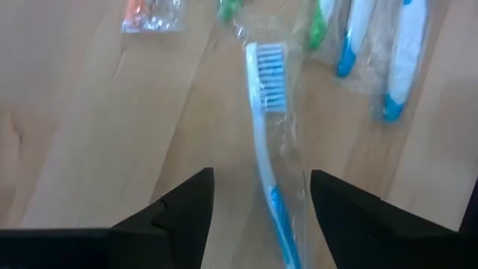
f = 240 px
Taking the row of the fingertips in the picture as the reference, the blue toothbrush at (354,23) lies above it.
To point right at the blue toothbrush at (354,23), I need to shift 5.0cm right and 6.8cm up.
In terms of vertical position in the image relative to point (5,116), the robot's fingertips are further down.
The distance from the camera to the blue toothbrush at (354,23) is 12.7cm.
